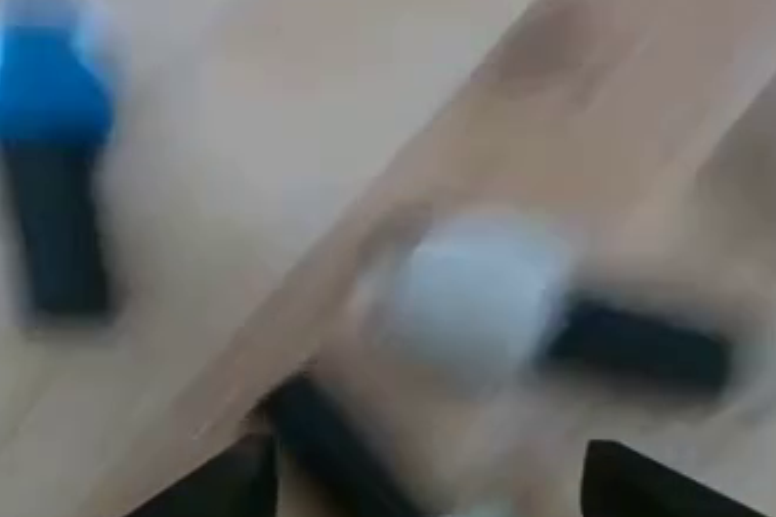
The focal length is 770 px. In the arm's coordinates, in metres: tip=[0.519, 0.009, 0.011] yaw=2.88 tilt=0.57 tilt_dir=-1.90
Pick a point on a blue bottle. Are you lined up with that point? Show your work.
Blue bottle: pixel (36, 102)
Spot straight below the gripper: (419, 476)
Gap right in the image ≈ -0.062 m
Gap up in the image ≈ 0.058 m
Image right, in the arm's axes = (cos(yaw), sin(yaw)) = (cos(2.88), sin(2.88)) = (-0.966, 0.259)
Image up, in the arm's axes = (-sin(yaw), cos(yaw)) = (-0.259, -0.966)
Move = gap right * image right + gap up * image up = -0.062 * (-0.966, 0.259) + 0.058 * (-0.259, -0.966) = (0.045, -0.072) m
Target = tip + move = (0.519, 0.009) + (0.045, -0.072) = (0.564, -0.063) m
Distance to move = sqrt(0.045^2 + (-0.072)^2) = 0.085 m
Lined up (within 0.02 m)? 0.085 >= 0.02, so no
